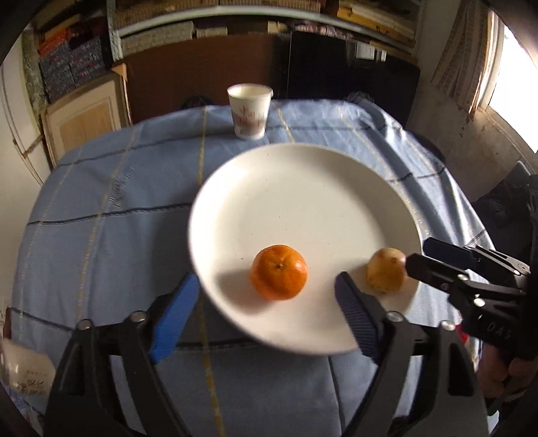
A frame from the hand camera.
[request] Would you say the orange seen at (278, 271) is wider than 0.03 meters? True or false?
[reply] True.
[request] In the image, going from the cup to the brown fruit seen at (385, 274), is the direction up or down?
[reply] down
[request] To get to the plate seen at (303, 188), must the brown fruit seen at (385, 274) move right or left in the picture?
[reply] left
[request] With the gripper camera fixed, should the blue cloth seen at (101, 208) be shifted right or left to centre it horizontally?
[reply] right
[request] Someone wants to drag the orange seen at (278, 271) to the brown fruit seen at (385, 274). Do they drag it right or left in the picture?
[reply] right
